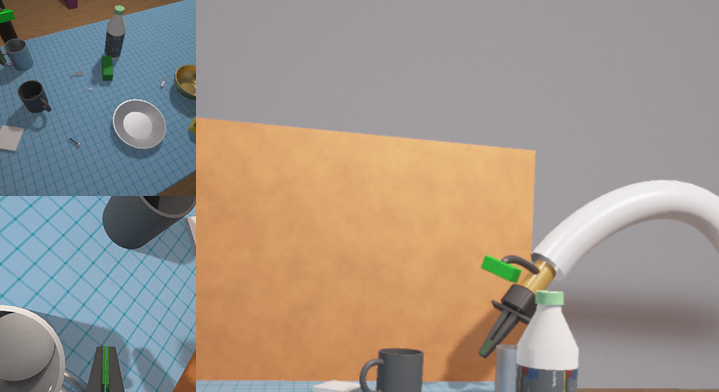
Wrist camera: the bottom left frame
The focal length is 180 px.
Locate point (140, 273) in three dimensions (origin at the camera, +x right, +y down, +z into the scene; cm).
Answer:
(5.5, -2.7, 22.5)

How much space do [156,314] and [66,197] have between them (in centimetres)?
17.9

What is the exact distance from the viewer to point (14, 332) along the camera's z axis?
0.18m

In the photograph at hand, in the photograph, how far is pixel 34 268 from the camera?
0.628 ft

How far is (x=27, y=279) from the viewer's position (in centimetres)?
18.8

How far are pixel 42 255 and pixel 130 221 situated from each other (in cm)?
9.8

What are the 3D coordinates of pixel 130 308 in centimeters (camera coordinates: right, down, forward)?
(4.0, 1.8, 21.6)

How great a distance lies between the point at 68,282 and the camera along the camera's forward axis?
19.9cm

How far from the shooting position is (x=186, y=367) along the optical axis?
16.35 inches

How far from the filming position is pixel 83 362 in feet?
0.64

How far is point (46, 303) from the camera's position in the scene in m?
0.19

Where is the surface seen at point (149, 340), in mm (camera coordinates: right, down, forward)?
(63, 58, 218)

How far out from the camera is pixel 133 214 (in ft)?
0.53

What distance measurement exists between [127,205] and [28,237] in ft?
0.35

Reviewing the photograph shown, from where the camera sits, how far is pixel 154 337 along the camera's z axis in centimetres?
22.1

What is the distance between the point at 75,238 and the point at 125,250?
0.210 feet
